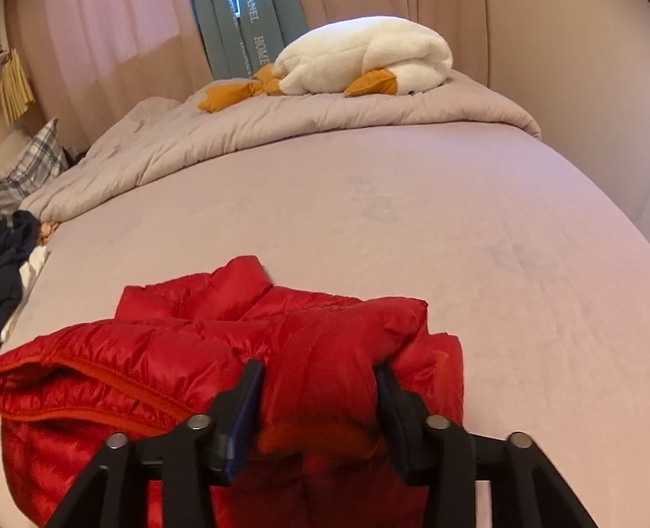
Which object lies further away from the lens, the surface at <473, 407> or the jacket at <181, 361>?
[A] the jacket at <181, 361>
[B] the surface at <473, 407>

[B]

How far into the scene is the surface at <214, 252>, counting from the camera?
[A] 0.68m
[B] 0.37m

[B]

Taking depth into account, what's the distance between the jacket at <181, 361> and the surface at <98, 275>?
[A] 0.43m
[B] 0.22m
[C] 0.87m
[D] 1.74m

[A]

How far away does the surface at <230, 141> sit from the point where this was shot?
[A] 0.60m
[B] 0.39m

[A]

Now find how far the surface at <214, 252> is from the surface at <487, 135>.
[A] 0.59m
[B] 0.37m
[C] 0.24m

[A]

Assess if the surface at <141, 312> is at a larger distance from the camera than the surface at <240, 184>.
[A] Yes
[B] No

[B]

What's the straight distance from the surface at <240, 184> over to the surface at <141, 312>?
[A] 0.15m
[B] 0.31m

[B]

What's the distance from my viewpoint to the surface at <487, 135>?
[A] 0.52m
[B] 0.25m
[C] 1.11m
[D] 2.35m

[A]

